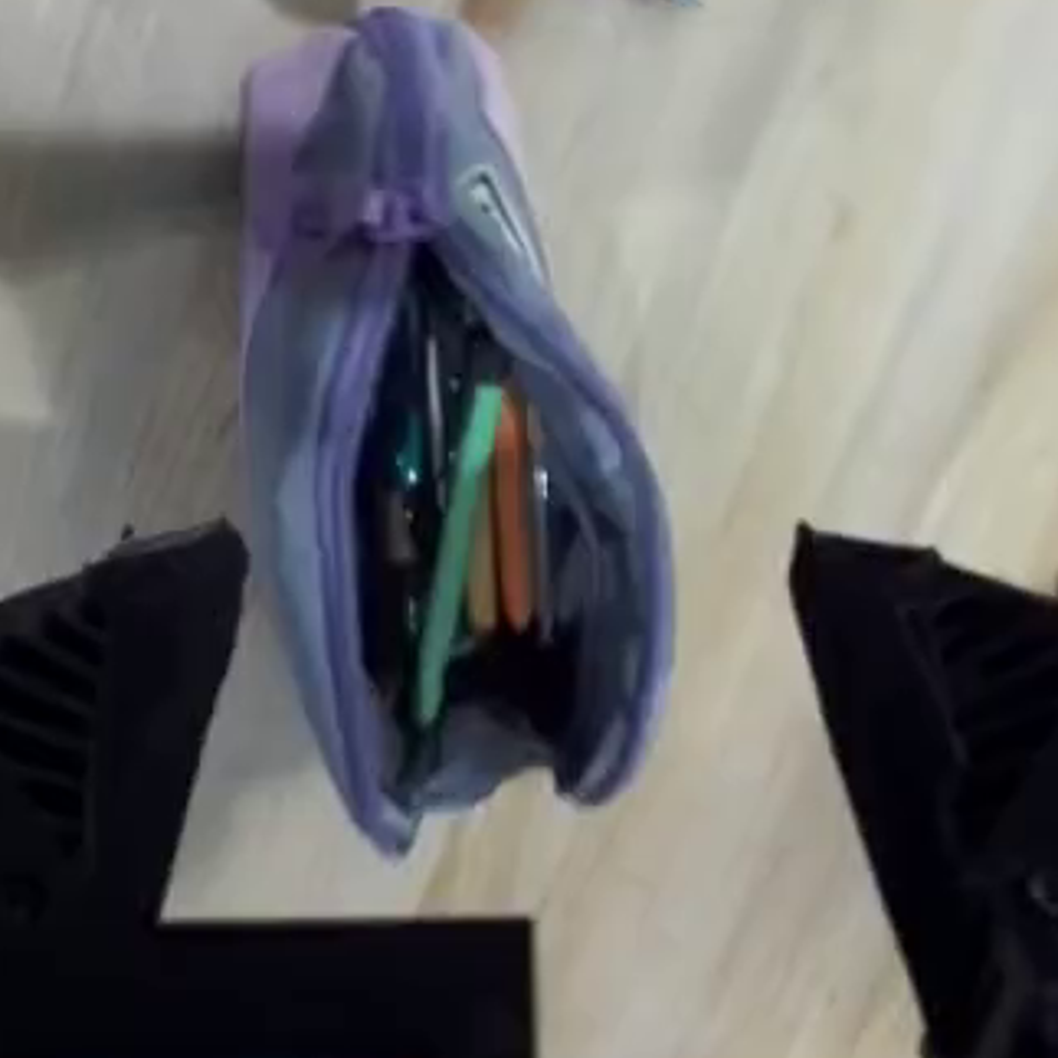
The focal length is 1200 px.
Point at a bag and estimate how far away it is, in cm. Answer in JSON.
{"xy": [440, 492], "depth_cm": 34.7}
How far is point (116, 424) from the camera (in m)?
0.344
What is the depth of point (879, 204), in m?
0.401
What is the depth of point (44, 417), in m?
0.337
